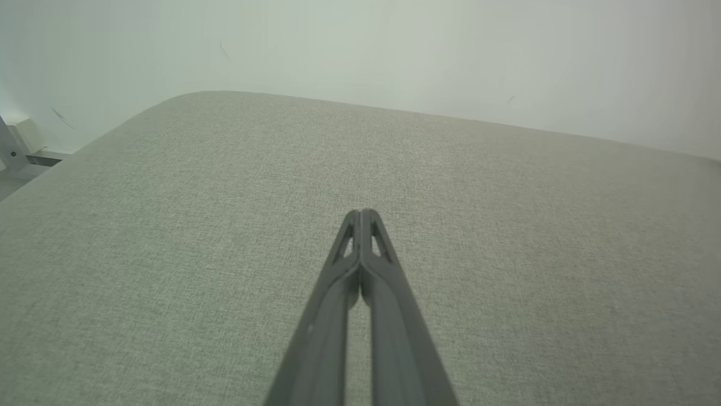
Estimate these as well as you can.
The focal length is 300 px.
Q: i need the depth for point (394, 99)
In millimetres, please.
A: 633 mm
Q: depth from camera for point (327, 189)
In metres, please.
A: 0.262 m
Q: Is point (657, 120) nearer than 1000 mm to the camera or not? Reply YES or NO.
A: YES
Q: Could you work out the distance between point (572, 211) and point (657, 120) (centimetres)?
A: 57.9 cm
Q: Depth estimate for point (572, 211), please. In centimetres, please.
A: 27.0 cm
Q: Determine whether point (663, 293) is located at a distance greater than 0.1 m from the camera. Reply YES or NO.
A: YES
